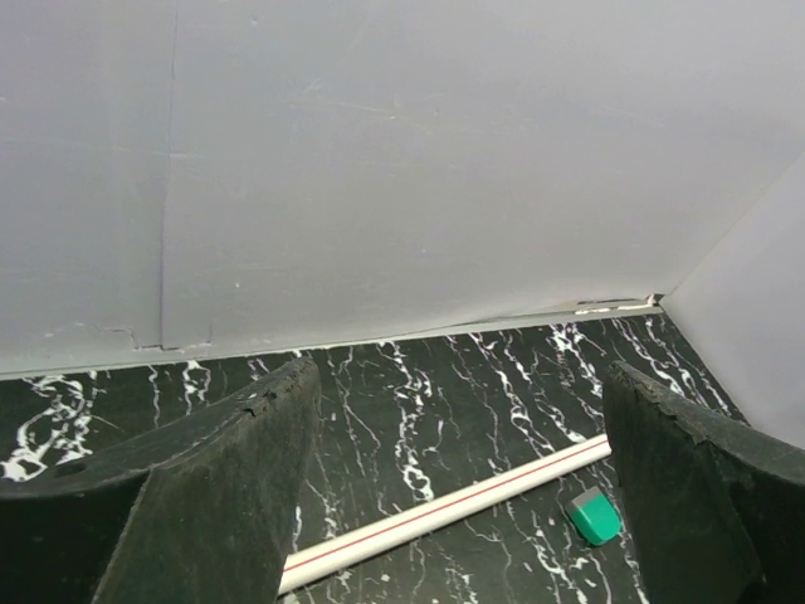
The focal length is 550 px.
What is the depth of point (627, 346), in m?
0.82
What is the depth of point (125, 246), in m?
0.43
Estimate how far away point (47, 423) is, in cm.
45.4
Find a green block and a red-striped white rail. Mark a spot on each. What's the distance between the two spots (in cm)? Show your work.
Green block: at (595, 515), depth ~ 57.0 cm
Red-striped white rail: at (447, 512), depth ~ 51.3 cm
Difference in the image plane ~ 15.6 cm
Depth difference = 57.0 - 51.3 = 5.7 cm
Total distance = sqrt(difference in the image plane**2 + depth difference**2) = sqrt(15.6**2 + 5.7**2) = 16.6 cm
